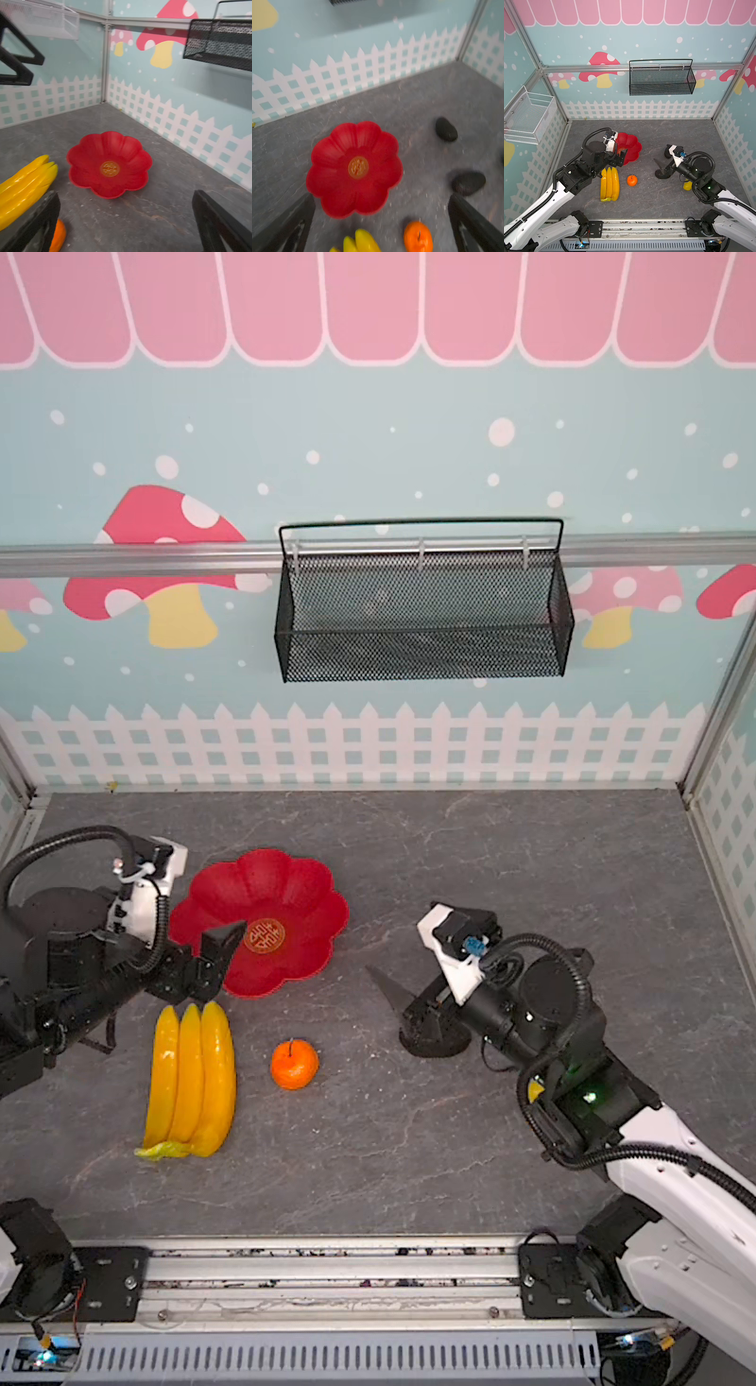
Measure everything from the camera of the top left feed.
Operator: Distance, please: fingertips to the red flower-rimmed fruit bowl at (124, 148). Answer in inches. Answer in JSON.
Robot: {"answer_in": 16.6}
